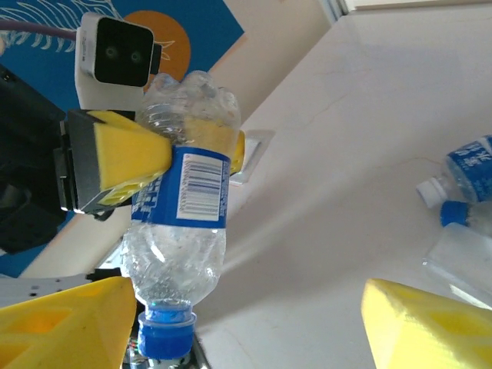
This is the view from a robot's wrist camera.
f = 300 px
If the gripper swept sideways toward the loose blue cap @ column 453, row 213, which of its sides, left or right, would the gripper reach first, as seen from the camera?
(A) left
(B) right
(A) left

Asked to hand over the right-hand one of the two as seen in the picture, which would you give, the loose blue cap @ column 453, row 213 or the bottle @ column 183, row 223?
(A) the bottle
(B) the loose blue cap
(B) the loose blue cap

